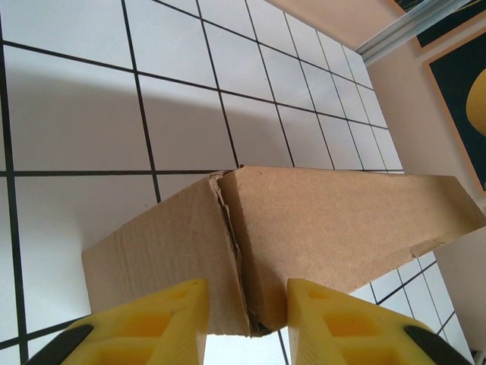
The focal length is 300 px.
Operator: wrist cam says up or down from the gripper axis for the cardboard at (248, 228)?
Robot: Up
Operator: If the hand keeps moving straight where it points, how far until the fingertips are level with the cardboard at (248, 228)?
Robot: Approximately 0.008 metres
